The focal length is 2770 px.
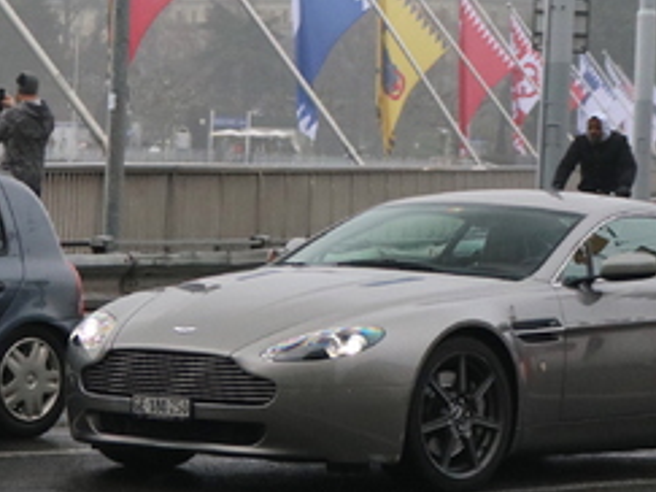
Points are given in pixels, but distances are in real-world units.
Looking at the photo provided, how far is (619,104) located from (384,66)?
941 inches

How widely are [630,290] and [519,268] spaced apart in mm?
581

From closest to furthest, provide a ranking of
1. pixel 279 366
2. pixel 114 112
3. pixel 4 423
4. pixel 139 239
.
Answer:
1. pixel 279 366
2. pixel 4 423
3. pixel 114 112
4. pixel 139 239

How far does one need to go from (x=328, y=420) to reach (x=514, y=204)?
6.83 ft

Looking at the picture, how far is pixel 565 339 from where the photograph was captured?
38.6 feet

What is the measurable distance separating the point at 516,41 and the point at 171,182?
35.2 meters

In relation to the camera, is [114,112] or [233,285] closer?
[233,285]

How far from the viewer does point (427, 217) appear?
1247 cm

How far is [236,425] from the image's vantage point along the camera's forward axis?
10965 millimetres

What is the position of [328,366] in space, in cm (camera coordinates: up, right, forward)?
(-47, 0, 1086)

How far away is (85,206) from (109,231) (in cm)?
515

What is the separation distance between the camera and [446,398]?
36.9 ft

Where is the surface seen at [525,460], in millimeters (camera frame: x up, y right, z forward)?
(-1002, 921, 12994)

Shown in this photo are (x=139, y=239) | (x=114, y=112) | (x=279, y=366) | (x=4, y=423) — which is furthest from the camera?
(x=139, y=239)

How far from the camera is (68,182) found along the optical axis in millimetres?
26858

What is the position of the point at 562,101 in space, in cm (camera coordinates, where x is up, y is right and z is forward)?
(141, 229, 2696)

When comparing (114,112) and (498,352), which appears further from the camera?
(114,112)

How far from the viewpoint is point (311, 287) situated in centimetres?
1153

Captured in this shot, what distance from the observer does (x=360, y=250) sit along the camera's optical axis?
486 inches

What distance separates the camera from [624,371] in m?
12.1

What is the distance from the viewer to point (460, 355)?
11267mm

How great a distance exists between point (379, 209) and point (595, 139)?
1391 cm

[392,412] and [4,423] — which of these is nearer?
[392,412]
